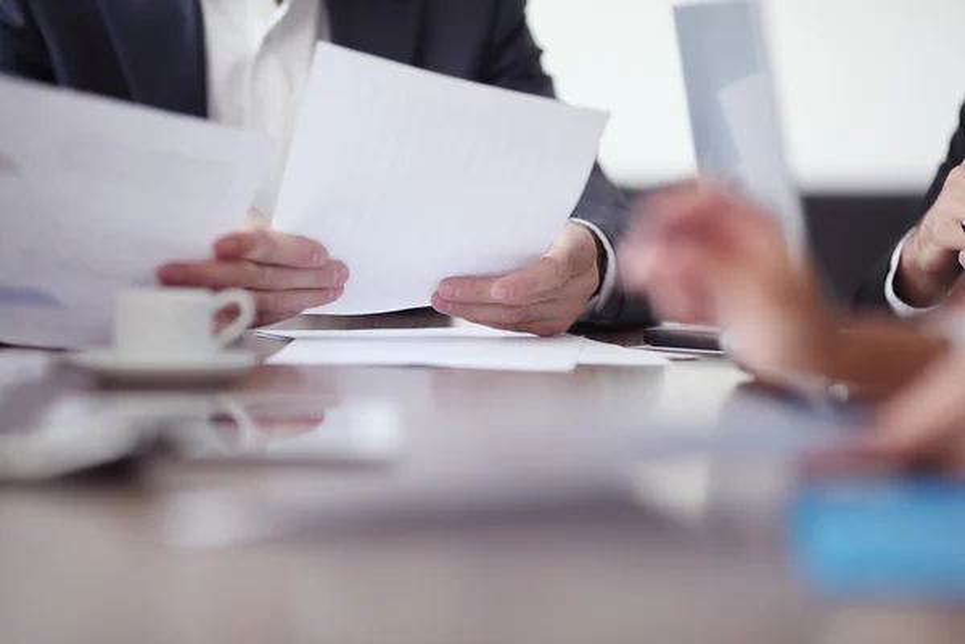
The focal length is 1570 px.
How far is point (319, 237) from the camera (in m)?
1.292
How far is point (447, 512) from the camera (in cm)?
76.5
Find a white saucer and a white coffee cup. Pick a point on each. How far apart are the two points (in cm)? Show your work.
White saucer: at (164, 367), depth ≈ 106.7 cm
White coffee cup: at (177, 322), depth ≈ 113.2 cm
Difference across the image ≈ 3.1 cm
Depth difference = 113.2 - 106.7 = 6.5 cm
Distance = √(difference across the image² + depth difference²) = √(3.1² + 6.5²) = 7.2 cm
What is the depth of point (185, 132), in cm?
119.5
